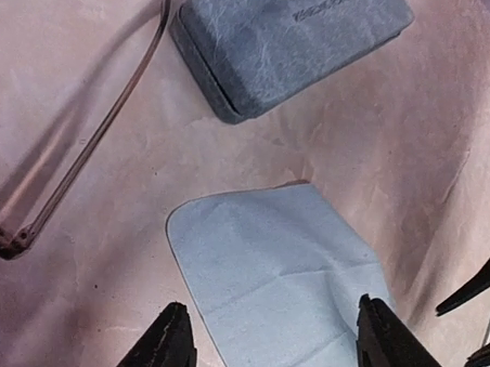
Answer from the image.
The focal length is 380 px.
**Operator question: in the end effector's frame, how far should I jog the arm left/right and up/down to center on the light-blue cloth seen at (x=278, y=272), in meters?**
0.003 m to the right; 0.057 m down.

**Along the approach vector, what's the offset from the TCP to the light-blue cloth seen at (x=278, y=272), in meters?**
Approximately 0.070 m.

